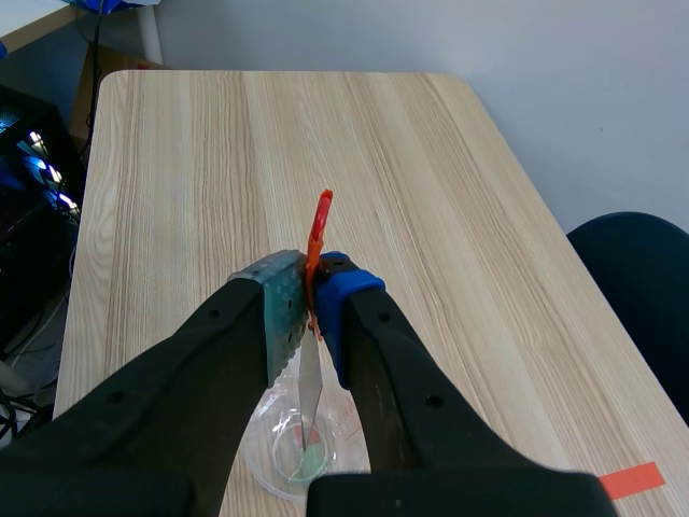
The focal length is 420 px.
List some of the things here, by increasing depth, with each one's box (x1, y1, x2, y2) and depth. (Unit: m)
- clear plastic cup: [240, 344, 369, 502]; 0.363 m
- red tape strip: [600, 462, 665, 500]; 0.387 m
- black chair: [568, 212, 689, 423]; 0.504 m
- cardboard box: [69, 46, 168, 152]; 0.981 m
- black computer case: [0, 86, 85, 350]; 1.090 m

